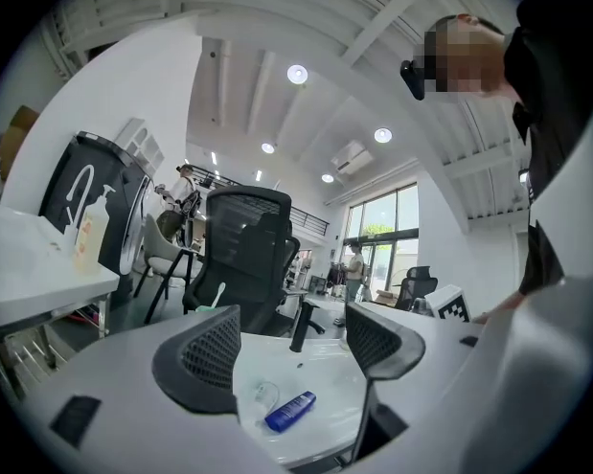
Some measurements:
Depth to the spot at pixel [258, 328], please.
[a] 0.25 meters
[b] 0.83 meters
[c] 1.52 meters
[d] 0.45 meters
[d]
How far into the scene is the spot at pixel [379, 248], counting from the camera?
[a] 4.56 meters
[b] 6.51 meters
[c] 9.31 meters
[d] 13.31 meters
[a]
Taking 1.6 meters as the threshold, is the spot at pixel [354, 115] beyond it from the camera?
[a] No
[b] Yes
[b]
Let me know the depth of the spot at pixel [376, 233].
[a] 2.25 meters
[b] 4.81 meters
[b]
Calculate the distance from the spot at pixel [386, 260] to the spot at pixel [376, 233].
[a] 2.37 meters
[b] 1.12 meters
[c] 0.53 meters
[b]
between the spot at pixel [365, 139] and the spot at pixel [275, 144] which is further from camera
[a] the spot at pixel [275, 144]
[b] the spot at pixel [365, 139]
[a]
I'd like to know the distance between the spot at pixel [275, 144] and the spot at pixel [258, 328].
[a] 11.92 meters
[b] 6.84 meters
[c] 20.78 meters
[b]
